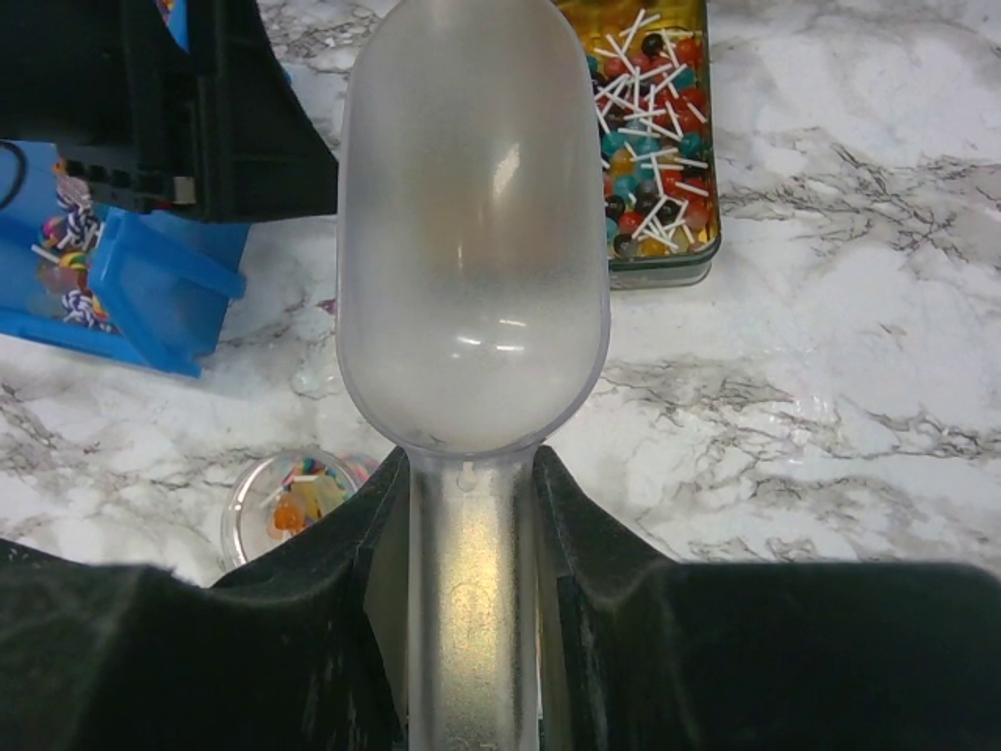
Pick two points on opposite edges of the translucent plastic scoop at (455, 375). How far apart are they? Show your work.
Actual size ≈ 5.2 cm
Edge pixels: (343, 375), (598, 375)
Size in pixels = 598 − 343 = 255 px
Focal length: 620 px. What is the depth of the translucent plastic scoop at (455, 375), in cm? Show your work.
Depth = focal length × actual size / size in pixels = 620 × 5.2 / 255 = 12.6 cm
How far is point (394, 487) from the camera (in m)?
0.113
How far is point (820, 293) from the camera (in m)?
0.350
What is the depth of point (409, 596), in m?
0.110
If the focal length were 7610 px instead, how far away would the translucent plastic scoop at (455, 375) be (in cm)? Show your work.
Depth = focal length × actual size / size in pixels = 7610 × 5.2 / 255 = 155.2 cm
